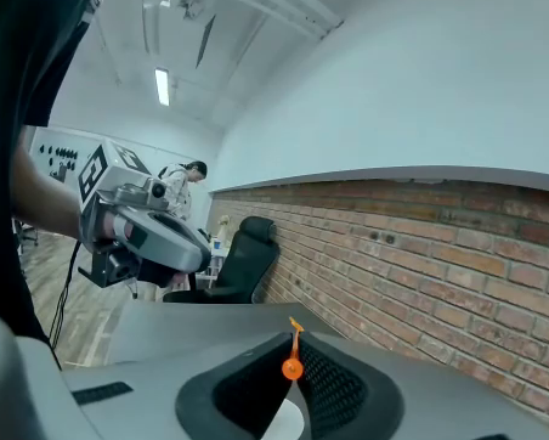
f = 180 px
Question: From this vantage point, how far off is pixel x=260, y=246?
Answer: Approximately 130.2 cm.

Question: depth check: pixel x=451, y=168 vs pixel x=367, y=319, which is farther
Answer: Pixel x=367, y=319.

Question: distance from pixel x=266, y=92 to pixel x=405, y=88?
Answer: Approximately 190.6 cm.

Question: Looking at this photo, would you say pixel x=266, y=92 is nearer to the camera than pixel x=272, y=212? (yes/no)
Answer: No.

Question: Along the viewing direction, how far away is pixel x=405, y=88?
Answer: Approximately 50.6 cm.

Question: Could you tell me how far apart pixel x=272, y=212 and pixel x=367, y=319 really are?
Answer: Approximately 101.1 cm.

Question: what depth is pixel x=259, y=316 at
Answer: Approximately 69.5 cm.

